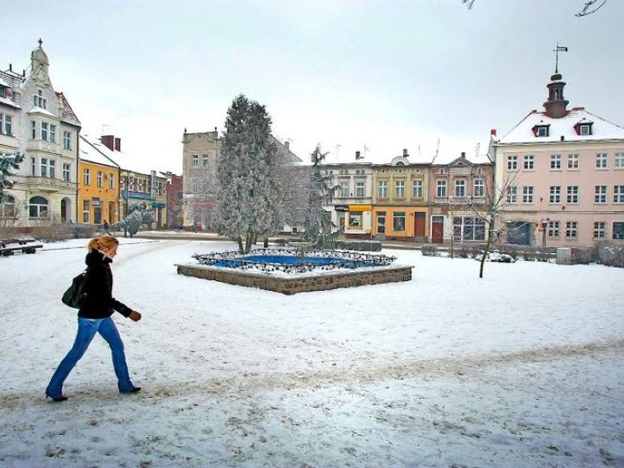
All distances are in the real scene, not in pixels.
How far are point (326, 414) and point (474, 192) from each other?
39.3m

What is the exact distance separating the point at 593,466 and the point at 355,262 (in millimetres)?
11114

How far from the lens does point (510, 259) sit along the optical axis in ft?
75.5

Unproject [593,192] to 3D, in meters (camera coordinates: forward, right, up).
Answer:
(38.14, 22.95, 3.39)

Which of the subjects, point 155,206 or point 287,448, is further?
point 155,206

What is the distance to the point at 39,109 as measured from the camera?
110ft

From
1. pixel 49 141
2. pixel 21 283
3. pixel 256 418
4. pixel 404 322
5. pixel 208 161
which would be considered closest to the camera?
pixel 256 418

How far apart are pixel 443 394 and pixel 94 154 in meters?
46.5

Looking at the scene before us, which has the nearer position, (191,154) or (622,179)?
(622,179)

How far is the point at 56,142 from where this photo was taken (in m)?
35.8

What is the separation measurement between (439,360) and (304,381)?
2.29 m

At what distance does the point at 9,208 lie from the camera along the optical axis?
87.7ft

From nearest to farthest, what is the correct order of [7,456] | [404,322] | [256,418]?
[7,456] < [256,418] < [404,322]

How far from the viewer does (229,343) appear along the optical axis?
7610 mm

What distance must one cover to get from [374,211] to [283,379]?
127 feet

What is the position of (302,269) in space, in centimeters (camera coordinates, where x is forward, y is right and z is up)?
(1315, -29, -103)

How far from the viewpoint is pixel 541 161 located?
1536 inches

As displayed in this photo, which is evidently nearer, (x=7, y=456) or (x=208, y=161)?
(x=7, y=456)

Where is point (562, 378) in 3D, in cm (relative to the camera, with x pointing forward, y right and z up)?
(629, 337, -195)

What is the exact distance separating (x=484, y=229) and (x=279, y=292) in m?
33.0

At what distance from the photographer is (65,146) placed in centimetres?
3748

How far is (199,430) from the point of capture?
176 inches

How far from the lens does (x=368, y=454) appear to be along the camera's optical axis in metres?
4.14
